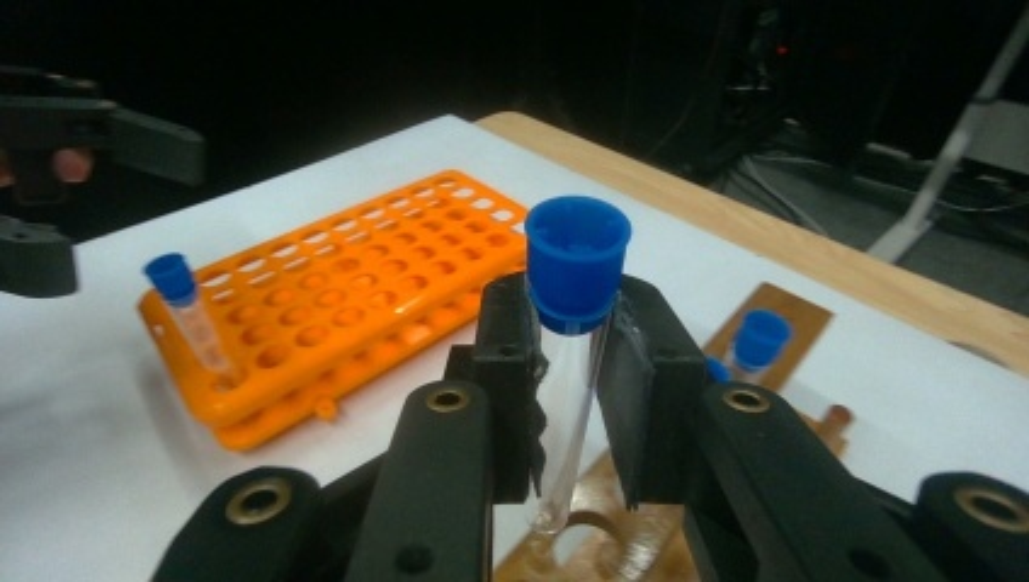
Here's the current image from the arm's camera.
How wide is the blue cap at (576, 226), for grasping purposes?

0.5 inches.

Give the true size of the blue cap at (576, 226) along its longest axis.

0.8 inches.

